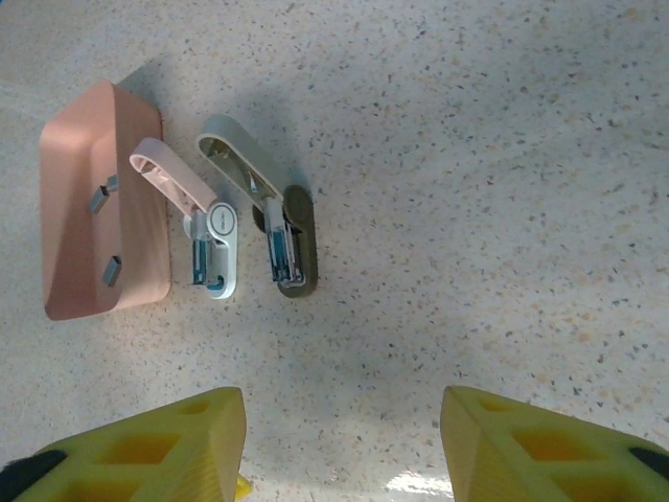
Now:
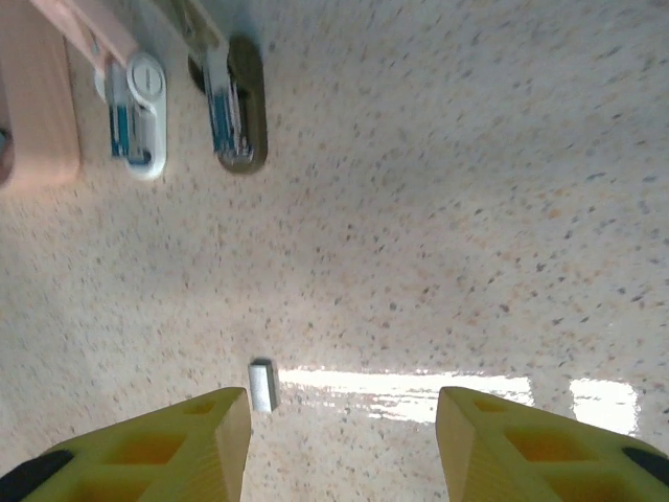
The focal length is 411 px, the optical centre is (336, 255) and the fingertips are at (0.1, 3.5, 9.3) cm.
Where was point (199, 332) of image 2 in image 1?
[260, 438]
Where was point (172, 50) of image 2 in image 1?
[243, 195]
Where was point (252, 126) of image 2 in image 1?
[304, 256]
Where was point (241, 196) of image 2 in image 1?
[297, 315]
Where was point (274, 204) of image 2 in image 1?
[324, 323]
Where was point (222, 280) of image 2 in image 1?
[280, 391]
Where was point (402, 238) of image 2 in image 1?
[440, 357]
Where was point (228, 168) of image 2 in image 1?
[285, 292]
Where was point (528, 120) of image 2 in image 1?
[547, 249]
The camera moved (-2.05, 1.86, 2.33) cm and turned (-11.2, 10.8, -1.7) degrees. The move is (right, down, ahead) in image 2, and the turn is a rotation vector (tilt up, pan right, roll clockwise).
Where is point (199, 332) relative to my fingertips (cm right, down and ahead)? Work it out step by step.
In image 1: (260, 438)
Lens distortion: small
Without the rotation = (260, 438) rotated by (11.2, -10.8, 1.7) degrees = (179, 352)
Parallax in x = 179 - 199 = -20 px
Pixels from centre = 179 - 336 = -157 px
Depth = (focal length * move right - pixels from centre * move ahead) / parallax = (411 * (-2.05) - (-157) * 2.33) / (-20) = (-842.55 - (-365.81)) / (-20) = -476.74 / (-20) = 23.8 cm
Right of the camera = (x - centre x) * depth / focal length = (199 - 336) * 23.8 / 411 = -7.9 cm
Down from the camera = (y - centre y) * depth / focal length = (332 - 255) * 23.8 / 411 = 4.5 cm
Offset = (right, down, depth) - fingertips = (-7.9, 4.5, 23.8) - (0.1, 3.5, 9.3) = (-8.0, 1.0, 14.5) cm
Would closing now pinch that exact spot? no
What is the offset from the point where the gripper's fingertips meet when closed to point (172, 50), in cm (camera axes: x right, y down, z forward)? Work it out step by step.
In image 1: (243, 195)
Lens distortion: small
Without the rotation = (243, 195) rotated by (11.2, -10.8, 1.7) degrees = (153, 98)
Parallax in y = 98 - 50 = 48 px
Pixels from centre = 98 - 255 = -157 px
Depth = (focal length * move down - pixels from centre * move ahead) / parallax = (411 * 1.86 - (-157) * 2.33) / 48 = (764.46 - (-365.81)) / 48 = 1130.27 / 48 = 23.5 cm
Right of the camera = (x - centre x) * depth / focal length = (172 - 336) * 23.5 / 411 = -9.4 cm
Down from the camera = (y - centre y) * depth / focal length = (50 - 255) * 23.5 / 411 = -11.7 cm
Offset = (right, down, depth) - fingertips = (-9.4, -11.7, 23.5) - (0.1, 3.5, 9.3) = (-9.5, -15.2, 14.2) cm
Would closing now pinch that exact spot? no
